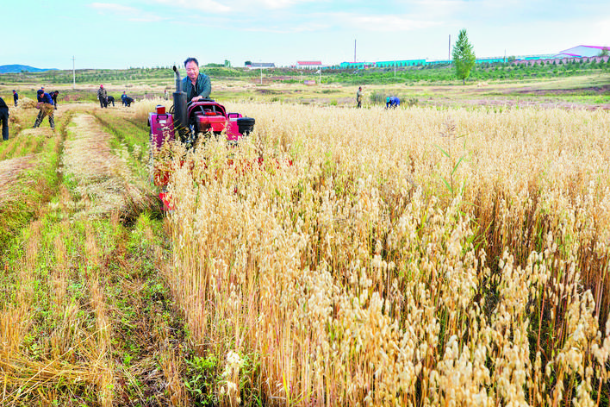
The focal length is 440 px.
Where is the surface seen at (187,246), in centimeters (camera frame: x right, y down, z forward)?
(-94, 34, 353)

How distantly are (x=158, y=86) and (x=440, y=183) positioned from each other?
253 ft

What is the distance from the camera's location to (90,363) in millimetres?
2650

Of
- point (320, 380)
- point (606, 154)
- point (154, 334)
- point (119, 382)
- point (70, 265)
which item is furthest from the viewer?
point (606, 154)

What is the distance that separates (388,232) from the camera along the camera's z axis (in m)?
3.53

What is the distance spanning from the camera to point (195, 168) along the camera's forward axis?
17.5 feet

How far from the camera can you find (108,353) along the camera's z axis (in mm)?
2842

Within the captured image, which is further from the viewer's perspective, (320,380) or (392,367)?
(320,380)

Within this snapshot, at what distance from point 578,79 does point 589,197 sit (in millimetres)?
57428

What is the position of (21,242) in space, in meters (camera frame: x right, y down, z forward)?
(-3.08, 0.43, 4.80)

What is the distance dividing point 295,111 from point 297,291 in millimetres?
12160

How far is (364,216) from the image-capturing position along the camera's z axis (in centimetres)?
312

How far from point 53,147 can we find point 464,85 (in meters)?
51.8

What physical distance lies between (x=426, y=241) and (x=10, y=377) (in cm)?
261

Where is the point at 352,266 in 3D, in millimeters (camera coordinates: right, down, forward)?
(297, 388, 2746)

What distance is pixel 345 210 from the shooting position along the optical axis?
10.4 feet

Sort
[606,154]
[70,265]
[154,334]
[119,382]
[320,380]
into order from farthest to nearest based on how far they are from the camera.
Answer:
[606,154] > [70,265] > [154,334] > [119,382] > [320,380]

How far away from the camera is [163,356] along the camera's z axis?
2748 millimetres

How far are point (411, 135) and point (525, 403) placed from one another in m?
6.54

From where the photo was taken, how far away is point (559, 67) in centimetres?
7450

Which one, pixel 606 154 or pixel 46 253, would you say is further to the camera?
pixel 606 154

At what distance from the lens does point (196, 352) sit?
279 cm

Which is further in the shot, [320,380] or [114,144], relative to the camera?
[114,144]
